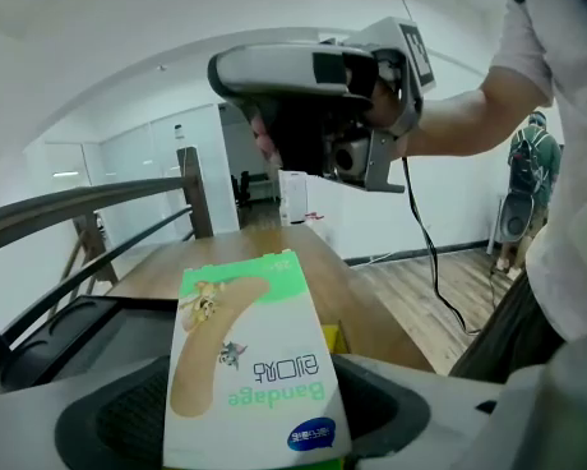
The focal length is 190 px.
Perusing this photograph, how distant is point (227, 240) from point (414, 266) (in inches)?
74.00

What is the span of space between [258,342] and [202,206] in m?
1.711

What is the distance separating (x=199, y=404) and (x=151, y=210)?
387.2 cm

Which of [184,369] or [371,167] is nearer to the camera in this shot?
[184,369]

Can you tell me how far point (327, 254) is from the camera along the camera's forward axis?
1.615 ft

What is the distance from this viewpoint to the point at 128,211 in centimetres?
284.9

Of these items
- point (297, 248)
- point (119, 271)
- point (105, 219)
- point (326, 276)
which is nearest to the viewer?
point (326, 276)

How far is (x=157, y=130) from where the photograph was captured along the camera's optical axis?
284.8cm

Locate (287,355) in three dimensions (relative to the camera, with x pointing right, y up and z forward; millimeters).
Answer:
(-1, -55, 79)

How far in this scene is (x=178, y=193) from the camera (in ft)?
9.761

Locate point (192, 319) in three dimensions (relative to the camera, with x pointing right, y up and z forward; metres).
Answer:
(-0.052, -0.044, 0.085)

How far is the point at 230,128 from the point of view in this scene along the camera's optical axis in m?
4.560

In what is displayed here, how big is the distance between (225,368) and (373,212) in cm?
201.4

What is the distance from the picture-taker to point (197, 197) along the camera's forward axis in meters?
1.526

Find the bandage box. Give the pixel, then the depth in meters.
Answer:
(252,359), 0.077 meters

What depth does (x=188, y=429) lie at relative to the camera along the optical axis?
1.87 inches

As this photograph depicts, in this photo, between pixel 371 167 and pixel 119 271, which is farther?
pixel 119 271

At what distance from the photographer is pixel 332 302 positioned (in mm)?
318
